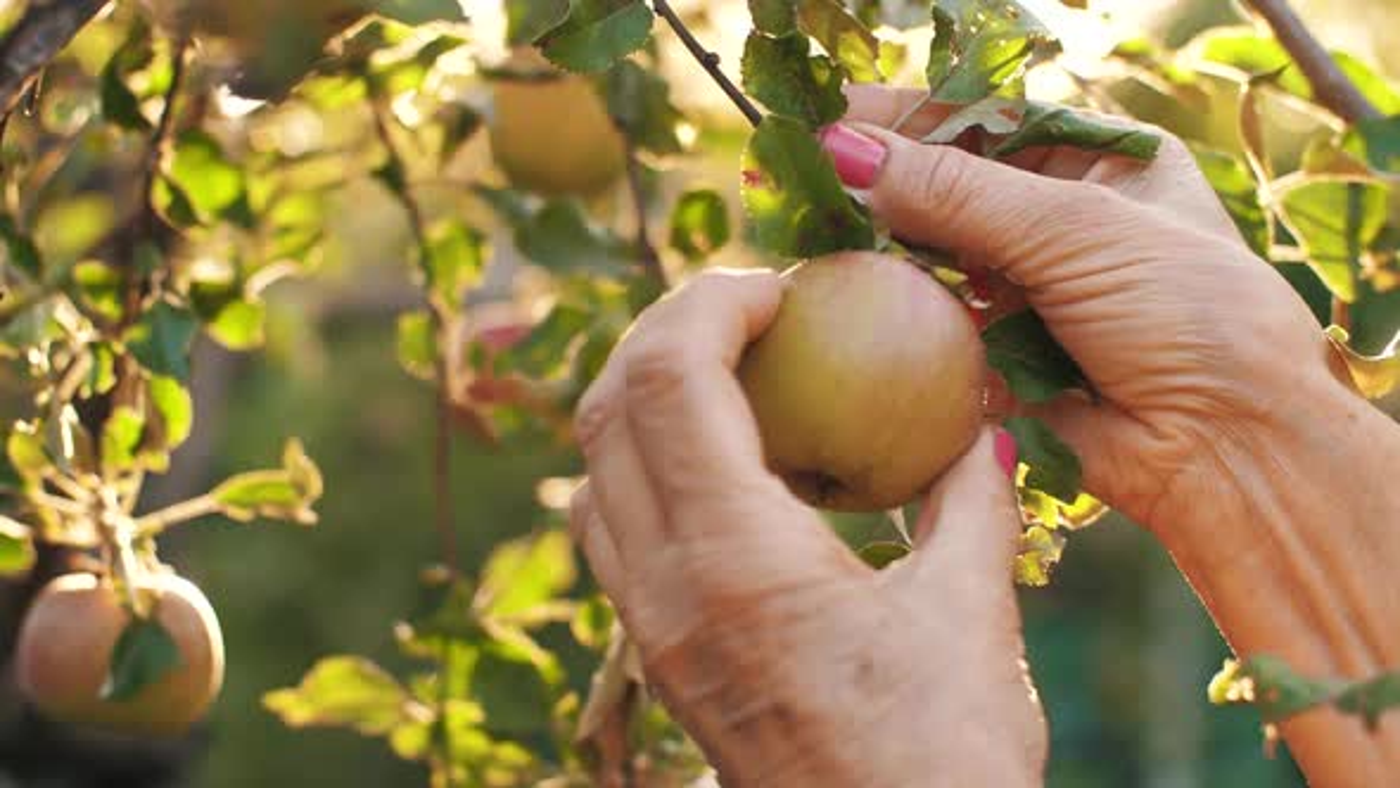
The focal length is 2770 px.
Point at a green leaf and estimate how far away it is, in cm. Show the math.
Pixel: (1078, 134)
Edge pixels: (997, 143), (1161, 141)
Size in the image = √((1161 − 997)² + (143 − 141)²) = 164 px
Real size ≈ 4.3 cm
Depth = focal length × real size ÷ size in the image = 2770 × 4.3 ÷ 164 = 72.6 cm
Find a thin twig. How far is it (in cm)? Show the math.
Pixel: (440, 361)
Edge pixels: (378, 105), (459, 570)
Size in the image = √((459 − 378)² + (570 − 105)²) = 472 px
Real size ≈ 16.9 cm
Depth = focal length × real size ÷ size in the image = 2770 × 16.9 ÷ 472 = 99.2 cm
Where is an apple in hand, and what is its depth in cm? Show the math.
Pixel: (864, 383)
Edge pixels: (850, 511), (879, 255)
Size in the image = √((879 − 850)² + (511 − 255)²) = 258 px
Real size ≈ 6.5 cm
Depth = focal length × real size ÷ size in the image = 2770 × 6.5 ÷ 258 = 69.8 cm
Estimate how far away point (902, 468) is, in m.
0.702
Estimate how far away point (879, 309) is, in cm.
69.0
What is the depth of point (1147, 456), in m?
0.762
